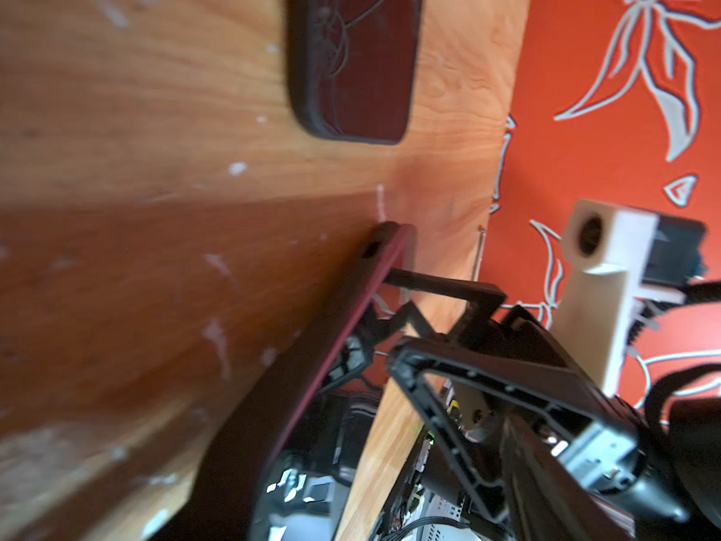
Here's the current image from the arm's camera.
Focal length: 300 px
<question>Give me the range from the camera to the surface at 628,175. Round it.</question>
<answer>Roughly 0.43 m</answer>
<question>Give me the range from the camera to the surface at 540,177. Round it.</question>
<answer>Roughly 0.50 m</answer>
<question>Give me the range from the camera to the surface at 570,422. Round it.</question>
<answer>Roughly 0.11 m</answer>
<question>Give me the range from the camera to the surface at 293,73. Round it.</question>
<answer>Roughly 0.09 m</answer>
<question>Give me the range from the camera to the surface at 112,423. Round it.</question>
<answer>Roughly 0.08 m</answer>
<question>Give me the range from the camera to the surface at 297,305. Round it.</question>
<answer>Roughly 0.13 m</answer>
